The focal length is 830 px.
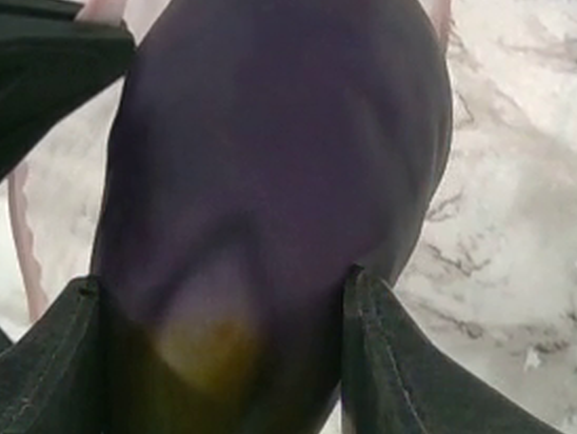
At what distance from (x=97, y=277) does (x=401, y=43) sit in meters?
0.080

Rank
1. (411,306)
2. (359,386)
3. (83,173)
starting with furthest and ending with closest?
(83,173) > (411,306) > (359,386)

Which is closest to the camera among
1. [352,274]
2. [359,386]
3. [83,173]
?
[359,386]

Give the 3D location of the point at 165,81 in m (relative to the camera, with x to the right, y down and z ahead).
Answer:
(-0.023, -0.026, 0.156)

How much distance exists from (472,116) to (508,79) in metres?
0.023

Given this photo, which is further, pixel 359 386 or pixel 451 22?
pixel 451 22

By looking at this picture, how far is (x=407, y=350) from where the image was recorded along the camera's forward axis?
0.350 ft

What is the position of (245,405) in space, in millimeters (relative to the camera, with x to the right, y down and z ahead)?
(-7, 29, 126)

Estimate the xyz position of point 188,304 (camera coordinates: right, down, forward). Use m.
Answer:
(-0.015, 0.013, 0.128)

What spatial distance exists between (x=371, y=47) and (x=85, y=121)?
0.366m

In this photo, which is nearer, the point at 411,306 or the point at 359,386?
the point at 359,386

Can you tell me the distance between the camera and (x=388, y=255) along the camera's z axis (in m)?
0.154

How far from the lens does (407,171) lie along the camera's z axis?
16.3 cm

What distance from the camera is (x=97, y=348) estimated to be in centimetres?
12.1

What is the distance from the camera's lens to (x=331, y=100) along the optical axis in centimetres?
15.3

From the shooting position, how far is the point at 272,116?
14.8 centimetres

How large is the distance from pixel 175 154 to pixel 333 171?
0.092 feet

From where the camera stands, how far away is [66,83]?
0.202m

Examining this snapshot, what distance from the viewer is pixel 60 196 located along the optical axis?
502 mm

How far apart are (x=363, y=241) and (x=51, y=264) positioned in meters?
0.385

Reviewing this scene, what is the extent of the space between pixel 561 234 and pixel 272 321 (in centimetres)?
24.7

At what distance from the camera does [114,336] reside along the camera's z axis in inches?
5.00
